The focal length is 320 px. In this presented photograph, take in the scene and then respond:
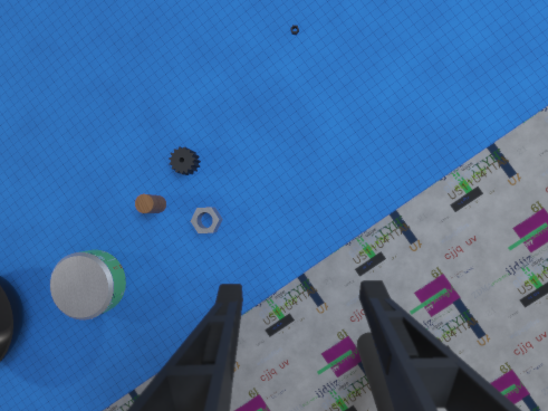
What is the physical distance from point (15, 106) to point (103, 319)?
31.7 centimetres

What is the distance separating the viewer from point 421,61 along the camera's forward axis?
0.39m

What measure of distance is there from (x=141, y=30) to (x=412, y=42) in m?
0.35

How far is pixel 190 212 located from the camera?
1.378ft

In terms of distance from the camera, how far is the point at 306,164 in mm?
402

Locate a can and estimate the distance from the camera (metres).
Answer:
(87, 284), 0.398 metres

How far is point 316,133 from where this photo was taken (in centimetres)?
40.1

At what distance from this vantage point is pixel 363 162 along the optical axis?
0.39m

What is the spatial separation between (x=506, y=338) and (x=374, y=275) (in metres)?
0.49

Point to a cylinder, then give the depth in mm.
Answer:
(150, 203), 389 mm

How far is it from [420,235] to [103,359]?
99.4 cm

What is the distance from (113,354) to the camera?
0.43 metres

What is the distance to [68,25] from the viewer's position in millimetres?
445

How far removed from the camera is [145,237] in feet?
1.40

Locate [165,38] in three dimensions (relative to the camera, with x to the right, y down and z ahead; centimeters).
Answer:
(-14.1, -21.7, 42.8)

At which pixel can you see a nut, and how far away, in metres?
(199,223), 0.406 metres

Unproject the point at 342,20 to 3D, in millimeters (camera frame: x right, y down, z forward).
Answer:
(85, -228, 400)

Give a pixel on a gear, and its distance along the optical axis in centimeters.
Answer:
[184,161], 40.0 centimeters
